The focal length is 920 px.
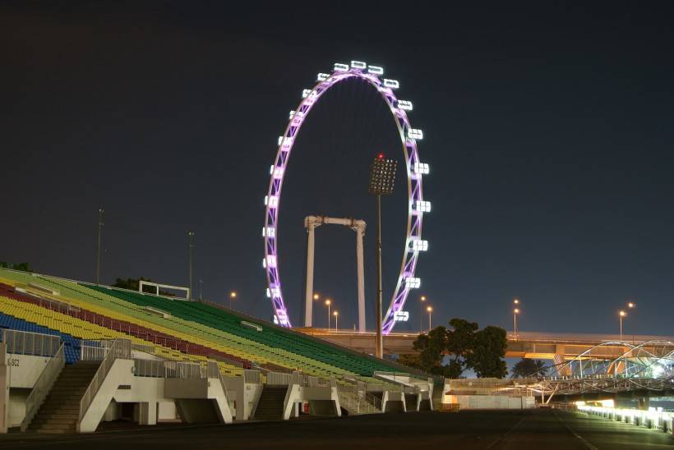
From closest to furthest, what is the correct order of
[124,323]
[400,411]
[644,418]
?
[644,418], [124,323], [400,411]

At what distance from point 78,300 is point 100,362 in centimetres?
2260

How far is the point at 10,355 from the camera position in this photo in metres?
27.1

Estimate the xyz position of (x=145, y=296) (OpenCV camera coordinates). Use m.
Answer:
(-13.94, 5.16, 66.94)

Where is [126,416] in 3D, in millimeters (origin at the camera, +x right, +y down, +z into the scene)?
(-8728, 7945, 38156)

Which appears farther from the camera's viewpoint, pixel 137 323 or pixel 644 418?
pixel 137 323

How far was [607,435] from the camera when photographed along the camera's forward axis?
29.0 meters

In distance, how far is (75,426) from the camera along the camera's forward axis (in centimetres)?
2708

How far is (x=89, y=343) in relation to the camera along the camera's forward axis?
105 feet

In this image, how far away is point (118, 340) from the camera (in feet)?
103

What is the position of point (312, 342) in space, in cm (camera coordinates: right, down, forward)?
(-199, 962, 7569)

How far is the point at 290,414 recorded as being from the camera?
44.8 meters

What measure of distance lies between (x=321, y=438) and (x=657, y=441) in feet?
31.5

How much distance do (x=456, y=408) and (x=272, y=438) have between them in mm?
46380

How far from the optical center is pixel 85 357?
3069 cm

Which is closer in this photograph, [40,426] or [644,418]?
[40,426]

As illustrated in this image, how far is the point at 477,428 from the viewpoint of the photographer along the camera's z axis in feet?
110

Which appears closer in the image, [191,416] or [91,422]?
[91,422]

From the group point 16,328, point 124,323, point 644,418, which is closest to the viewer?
point 16,328

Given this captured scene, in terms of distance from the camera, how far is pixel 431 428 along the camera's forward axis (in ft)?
108

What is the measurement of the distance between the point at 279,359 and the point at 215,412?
21993mm

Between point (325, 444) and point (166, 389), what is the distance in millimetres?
13834

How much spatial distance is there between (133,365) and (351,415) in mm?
19397
